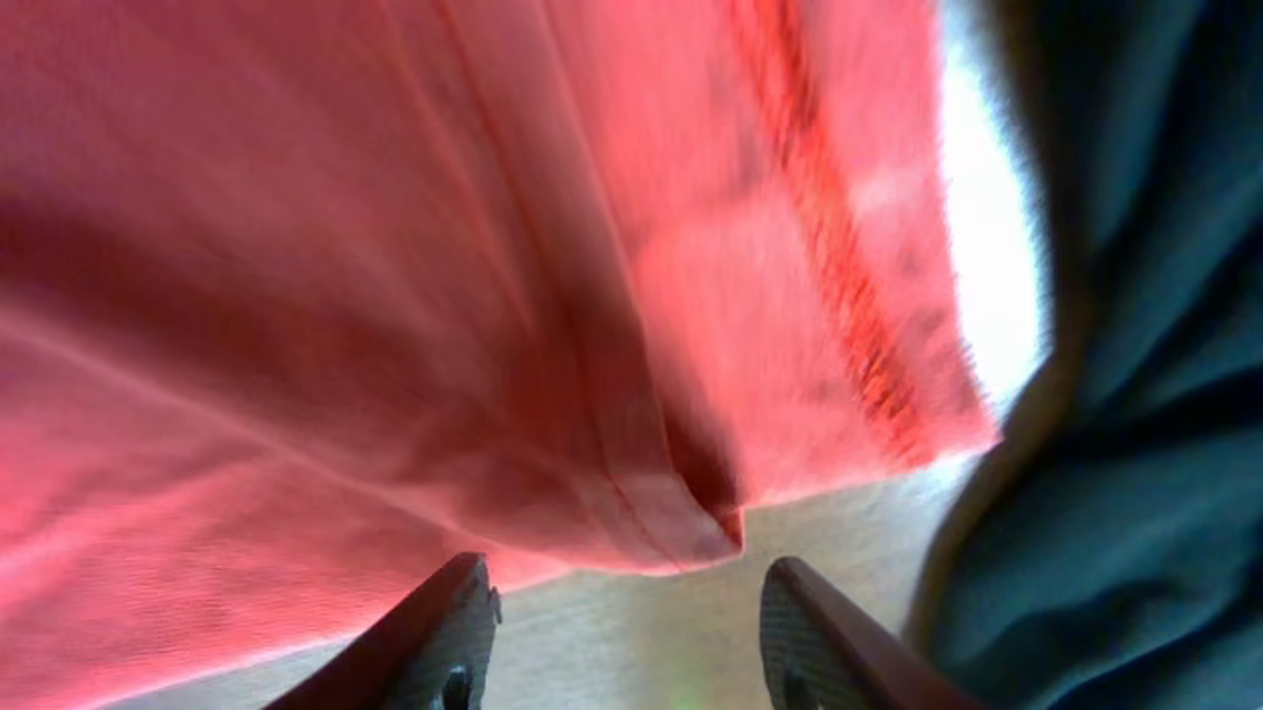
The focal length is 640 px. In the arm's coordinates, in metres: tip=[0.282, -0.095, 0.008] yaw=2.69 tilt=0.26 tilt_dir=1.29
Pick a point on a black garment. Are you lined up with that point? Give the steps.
Black garment: pixel (1102, 608)
Going straight down, the gripper lands at: (621, 495)
Error right in the image ≈ 0.082 m
Error up in the image ≈ -0.016 m
Image right, in the arm's axes = (cos(yaw), sin(yaw)) = (cos(2.69), sin(2.69)) = (-0.900, 0.436)
Image up, in the arm's axes = (-sin(yaw), cos(yaw)) = (-0.436, -0.900)
Move = error right × image right + error up × image up = 0.082 × (-0.900, 0.436) + (-0.016) × (-0.436, -0.900) = (-0.067, 0.050) m
New position = tip + move = (0.282, -0.095) + (-0.067, 0.050) = (0.215, -0.045) m
Length of the move = √((-0.067)² + 0.050²) = 0.084 m
Lined up (within 0.02 m)? 0.084 ≥ 0.02, so no
